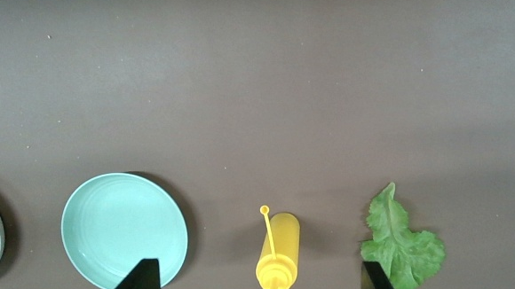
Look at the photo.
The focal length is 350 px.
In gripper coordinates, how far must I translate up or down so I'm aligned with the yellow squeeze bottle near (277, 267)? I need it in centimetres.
10.2 down
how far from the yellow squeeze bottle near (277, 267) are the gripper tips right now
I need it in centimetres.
23.2
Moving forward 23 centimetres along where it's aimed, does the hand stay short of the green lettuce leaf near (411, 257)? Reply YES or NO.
YES.
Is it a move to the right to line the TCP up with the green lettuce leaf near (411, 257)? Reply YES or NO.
YES.
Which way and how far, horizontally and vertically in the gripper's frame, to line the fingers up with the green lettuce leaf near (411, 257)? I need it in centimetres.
20.2 right; 15.1 down
